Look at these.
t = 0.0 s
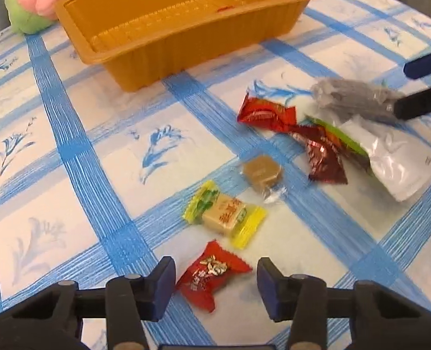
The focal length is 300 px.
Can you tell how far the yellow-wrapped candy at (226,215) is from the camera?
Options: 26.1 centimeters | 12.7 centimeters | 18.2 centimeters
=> 18.2 centimeters
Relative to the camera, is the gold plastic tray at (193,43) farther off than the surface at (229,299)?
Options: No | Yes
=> Yes
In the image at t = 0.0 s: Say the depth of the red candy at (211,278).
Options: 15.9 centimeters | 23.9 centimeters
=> 15.9 centimeters
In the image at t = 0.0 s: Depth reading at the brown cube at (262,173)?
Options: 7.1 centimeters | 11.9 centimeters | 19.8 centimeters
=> 19.8 centimeters
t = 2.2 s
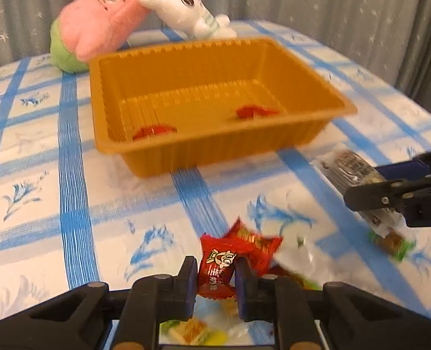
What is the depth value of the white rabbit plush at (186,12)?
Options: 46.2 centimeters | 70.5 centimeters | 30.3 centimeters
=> 46.2 centimeters
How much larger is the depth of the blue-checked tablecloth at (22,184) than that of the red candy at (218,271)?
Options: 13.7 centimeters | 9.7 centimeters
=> 13.7 centimeters
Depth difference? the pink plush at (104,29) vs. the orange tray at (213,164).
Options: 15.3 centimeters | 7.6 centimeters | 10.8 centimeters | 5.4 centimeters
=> 10.8 centimeters
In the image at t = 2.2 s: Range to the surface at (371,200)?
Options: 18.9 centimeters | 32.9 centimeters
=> 18.9 centimeters
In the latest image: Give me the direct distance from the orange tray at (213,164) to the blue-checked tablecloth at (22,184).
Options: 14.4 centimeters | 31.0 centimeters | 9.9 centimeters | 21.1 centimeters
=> 21.1 centimeters
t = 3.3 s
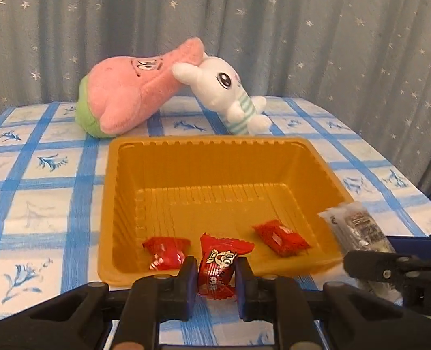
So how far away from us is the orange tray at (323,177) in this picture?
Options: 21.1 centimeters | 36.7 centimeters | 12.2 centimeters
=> 36.7 centimeters
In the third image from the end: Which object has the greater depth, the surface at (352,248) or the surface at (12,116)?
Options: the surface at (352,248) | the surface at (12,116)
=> the surface at (12,116)
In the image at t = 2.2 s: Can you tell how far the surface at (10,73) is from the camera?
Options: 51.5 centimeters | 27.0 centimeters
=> 51.5 centimeters
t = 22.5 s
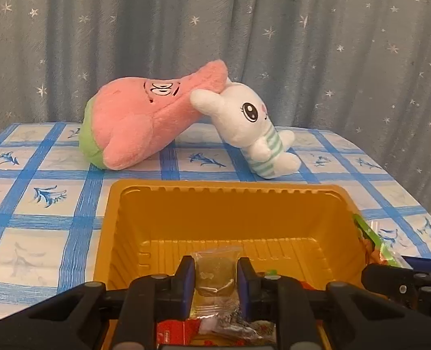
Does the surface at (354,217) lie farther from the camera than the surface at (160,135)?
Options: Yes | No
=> No
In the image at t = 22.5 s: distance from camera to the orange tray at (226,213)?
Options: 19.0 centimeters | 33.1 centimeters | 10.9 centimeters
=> 33.1 centimeters
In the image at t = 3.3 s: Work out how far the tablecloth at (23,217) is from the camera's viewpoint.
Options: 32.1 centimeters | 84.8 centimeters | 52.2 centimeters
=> 32.1 centimeters
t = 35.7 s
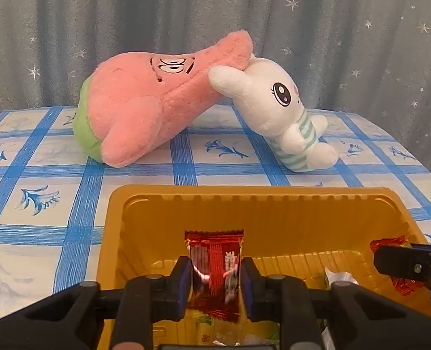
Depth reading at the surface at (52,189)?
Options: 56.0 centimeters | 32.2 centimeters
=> 32.2 centimeters
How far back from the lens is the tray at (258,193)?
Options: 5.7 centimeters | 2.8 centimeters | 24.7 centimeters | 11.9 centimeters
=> 24.7 centimeters
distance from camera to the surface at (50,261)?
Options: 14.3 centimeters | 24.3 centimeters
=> 24.3 centimeters
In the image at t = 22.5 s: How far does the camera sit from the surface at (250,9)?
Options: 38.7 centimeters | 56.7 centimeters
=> 56.7 centimeters
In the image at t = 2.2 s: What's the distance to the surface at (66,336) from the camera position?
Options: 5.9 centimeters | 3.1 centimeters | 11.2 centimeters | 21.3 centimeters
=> 5.9 centimeters
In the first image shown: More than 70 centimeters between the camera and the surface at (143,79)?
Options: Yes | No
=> No
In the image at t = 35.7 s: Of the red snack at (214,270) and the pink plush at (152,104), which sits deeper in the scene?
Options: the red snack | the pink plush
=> the pink plush
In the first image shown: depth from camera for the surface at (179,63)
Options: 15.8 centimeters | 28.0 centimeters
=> 28.0 centimeters
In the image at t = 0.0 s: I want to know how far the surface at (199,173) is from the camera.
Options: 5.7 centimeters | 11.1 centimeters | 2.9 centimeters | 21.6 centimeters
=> 21.6 centimeters
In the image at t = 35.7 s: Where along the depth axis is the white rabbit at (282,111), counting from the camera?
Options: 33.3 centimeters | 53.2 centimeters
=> 33.3 centimeters
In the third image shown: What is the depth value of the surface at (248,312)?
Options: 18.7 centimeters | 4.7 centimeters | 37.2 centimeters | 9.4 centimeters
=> 9.4 centimeters
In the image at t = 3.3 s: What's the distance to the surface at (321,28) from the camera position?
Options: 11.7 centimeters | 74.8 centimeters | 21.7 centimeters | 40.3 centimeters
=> 74.8 centimeters
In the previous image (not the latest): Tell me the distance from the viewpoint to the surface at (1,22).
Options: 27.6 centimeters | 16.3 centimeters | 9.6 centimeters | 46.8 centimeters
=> 46.8 centimeters
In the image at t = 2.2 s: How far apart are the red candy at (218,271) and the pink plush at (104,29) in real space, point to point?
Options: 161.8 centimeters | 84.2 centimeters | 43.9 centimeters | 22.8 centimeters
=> 43.9 centimeters
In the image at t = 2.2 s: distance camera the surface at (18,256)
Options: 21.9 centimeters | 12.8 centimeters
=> 21.9 centimeters
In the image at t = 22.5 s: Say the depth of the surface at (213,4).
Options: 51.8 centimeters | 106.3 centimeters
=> 51.8 centimeters
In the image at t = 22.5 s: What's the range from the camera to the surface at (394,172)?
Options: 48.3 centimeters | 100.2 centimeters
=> 100.2 centimeters
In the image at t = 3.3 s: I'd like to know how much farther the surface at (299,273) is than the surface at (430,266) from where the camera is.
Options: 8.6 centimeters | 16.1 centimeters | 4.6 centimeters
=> 16.1 centimeters
